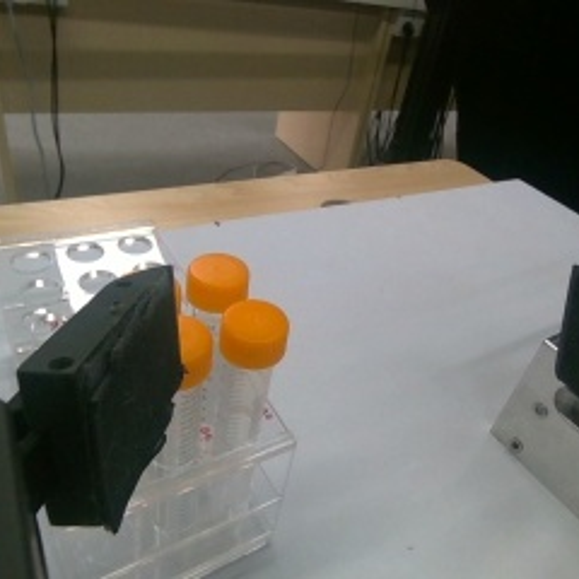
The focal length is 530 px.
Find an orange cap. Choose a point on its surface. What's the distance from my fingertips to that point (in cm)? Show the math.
Where the fingertips would meet: at (362, 298), depth: about 11.2 cm
Orange cap: at (254, 326), depth: about 15.7 cm
Ahead = object depth - fingertip depth = 15.7 - 11.2 = 4.5 cm
Right of the fingertips: about -2.8 cm
Down from the fingertips: about 0.9 cm
Distance = sqrt(ahead^2 + right^2 + down^2) = sqrt(4.5^2 + (-2.8)^2 + 0.9^2) = 5.4 cm
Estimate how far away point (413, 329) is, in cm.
36.7
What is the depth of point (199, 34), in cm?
142.6
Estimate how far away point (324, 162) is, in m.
1.98
